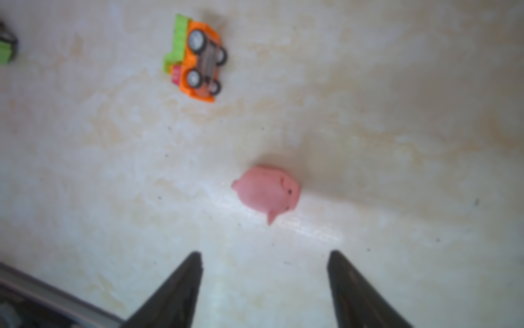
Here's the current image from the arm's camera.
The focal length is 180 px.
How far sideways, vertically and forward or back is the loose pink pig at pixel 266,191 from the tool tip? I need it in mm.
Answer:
3 millimeters to the right, 10 millimeters up and 42 millimeters forward in the hand's frame.
